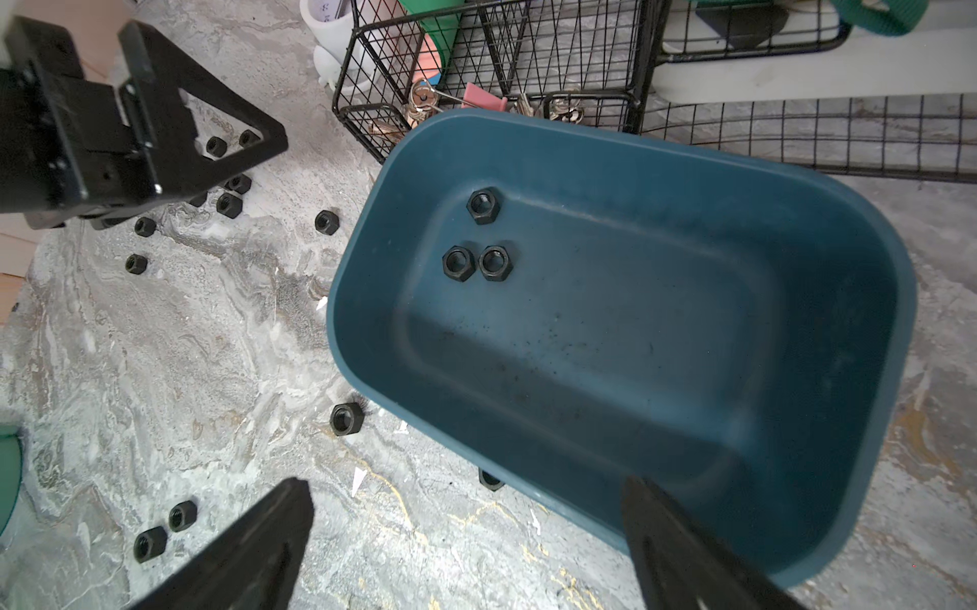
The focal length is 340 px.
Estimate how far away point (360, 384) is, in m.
0.188
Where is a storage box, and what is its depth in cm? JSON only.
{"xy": [635, 343], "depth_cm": 20.8}
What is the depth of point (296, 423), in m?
0.271
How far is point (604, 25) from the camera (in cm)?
26.0
